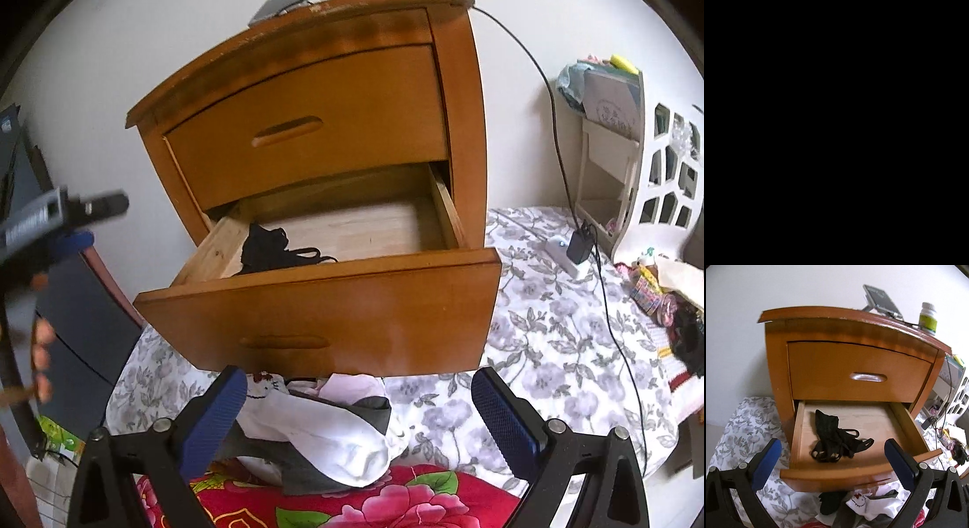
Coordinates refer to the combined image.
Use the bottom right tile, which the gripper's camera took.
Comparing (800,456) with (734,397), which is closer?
(800,456)

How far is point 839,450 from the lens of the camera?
28.5 centimetres

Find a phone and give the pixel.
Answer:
(881, 301)

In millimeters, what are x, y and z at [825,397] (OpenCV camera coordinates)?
(-31, 3, 312)

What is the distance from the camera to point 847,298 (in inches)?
17.67

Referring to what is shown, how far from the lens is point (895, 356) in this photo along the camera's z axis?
25.9cm

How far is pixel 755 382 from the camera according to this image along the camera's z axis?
653 millimetres

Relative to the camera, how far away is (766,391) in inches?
27.51

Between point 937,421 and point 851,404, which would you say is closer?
point 851,404

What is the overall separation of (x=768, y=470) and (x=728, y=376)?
0.88m

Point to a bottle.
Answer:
(927, 317)

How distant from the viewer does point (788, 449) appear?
0.45m

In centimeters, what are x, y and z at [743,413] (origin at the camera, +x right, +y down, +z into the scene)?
(-53.9, 8.9, 56.3)

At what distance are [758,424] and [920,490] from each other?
66.6 centimetres

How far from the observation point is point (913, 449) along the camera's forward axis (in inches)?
12.28

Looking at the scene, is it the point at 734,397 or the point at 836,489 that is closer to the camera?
the point at 836,489

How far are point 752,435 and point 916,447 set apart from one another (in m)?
0.67

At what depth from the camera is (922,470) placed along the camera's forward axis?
0.06 metres

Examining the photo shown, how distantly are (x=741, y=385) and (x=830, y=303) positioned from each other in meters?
0.73
